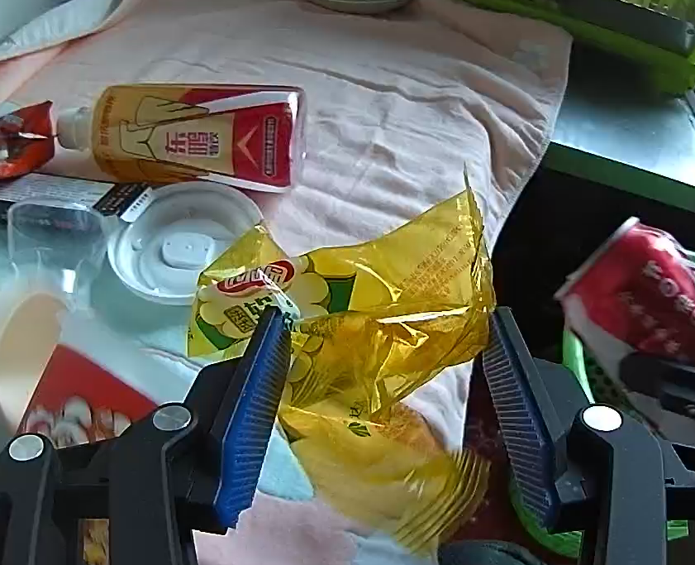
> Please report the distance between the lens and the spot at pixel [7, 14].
Measured from the camera, the spot at pixel [7, 14] is 39.7 cm away.
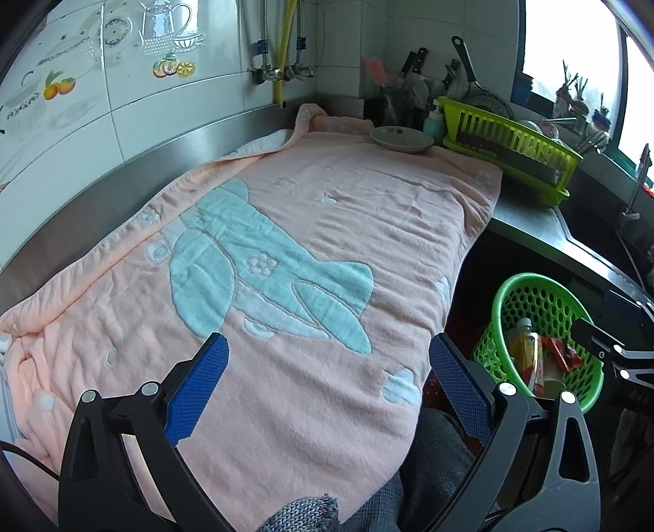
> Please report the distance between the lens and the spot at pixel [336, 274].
Measured from the camera, the spot at pixel [336, 274] is 28.9 cm away.
